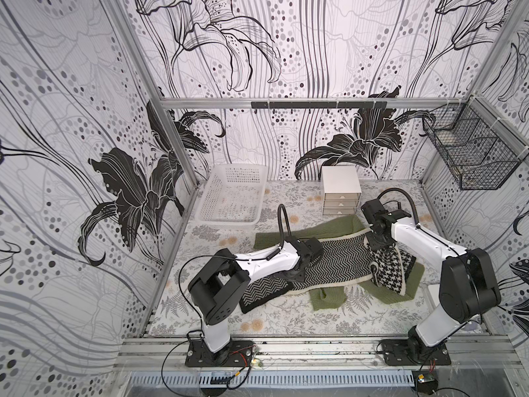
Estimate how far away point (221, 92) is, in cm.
92.1
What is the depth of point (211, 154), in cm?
114.3
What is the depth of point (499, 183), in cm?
76.8
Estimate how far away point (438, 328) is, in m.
0.57
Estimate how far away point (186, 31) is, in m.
0.76
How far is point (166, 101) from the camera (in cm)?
93.3
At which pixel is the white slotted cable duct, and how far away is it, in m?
(216, 379), 0.739 m
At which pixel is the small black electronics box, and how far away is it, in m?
(425, 381), 0.722 m
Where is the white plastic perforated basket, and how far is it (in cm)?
(230, 194), 116.9 cm
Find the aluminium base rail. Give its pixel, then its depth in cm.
(460, 350), 76.4 cm
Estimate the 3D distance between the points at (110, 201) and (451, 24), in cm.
118.2
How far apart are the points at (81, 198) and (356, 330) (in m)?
0.88
